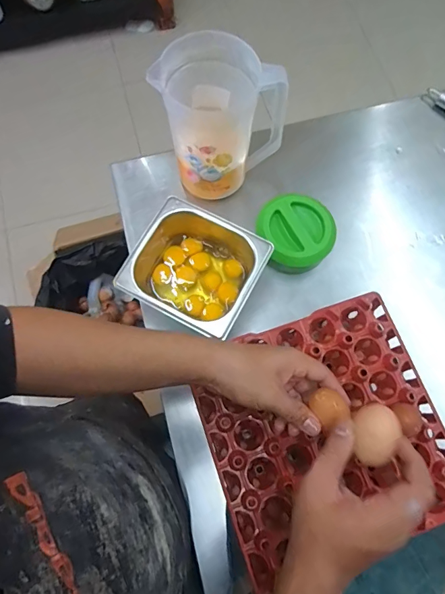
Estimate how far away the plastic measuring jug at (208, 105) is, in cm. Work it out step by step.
Opposite edges: (214, 30), (214, 200)
Actual span ~ 25.7 cm
Span in pixels = 200 - 30 = 170 px
Focal length ~ 400 px
Depth = focal length * actual span / span in pixels = 400 * 25.7 / 170 = 60.5 cm
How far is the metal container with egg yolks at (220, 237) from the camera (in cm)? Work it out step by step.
Opposite edges: (140, 238), (249, 296)
Actual span ~ 18.9 cm
Span in pixels = sqrt((249 - 140)**2 + (296 - 238)**2) = 123 px
Depth = focal length * actual span / span in pixels = 400 * 18.9 / 123 = 61.5 cm
